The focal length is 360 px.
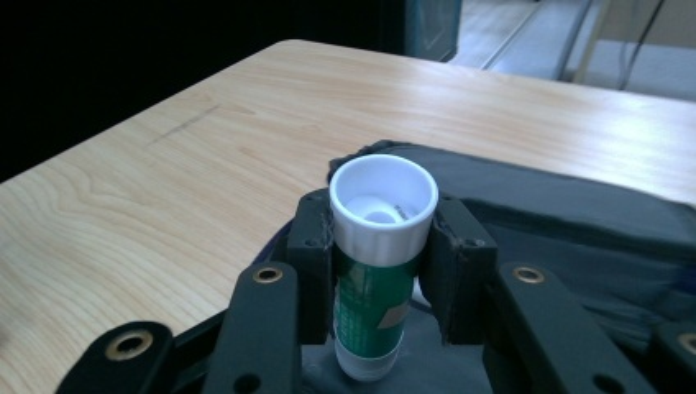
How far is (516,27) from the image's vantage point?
2.17 m

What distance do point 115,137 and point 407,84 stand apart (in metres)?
0.31

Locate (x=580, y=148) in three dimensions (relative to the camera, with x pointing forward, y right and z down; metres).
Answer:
(0.285, 0.187, -0.039)

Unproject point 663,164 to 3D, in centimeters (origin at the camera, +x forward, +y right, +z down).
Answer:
(26.2, 23.4, -2.3)

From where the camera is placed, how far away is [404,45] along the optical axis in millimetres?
1363

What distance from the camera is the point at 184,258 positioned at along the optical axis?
0.773ft

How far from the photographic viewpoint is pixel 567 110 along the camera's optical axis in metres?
0.33

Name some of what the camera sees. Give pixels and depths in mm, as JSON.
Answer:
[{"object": "green glue stick", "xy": [373, 312], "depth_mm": 98}, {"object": "open dark pencil case", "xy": [575, 204], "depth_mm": 190}]

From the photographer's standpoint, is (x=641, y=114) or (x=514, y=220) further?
(x=641, y=114)

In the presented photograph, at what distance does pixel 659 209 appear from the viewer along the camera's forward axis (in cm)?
19.3

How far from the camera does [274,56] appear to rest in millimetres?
492

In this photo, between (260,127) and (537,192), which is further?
(260,127)

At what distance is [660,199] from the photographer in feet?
0.68

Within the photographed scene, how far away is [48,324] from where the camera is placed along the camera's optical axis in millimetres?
208

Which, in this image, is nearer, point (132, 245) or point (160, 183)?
point (132, 245)

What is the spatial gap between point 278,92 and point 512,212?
30.8cm

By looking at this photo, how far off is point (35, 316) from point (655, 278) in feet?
1.08

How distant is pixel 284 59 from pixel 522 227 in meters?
0.40
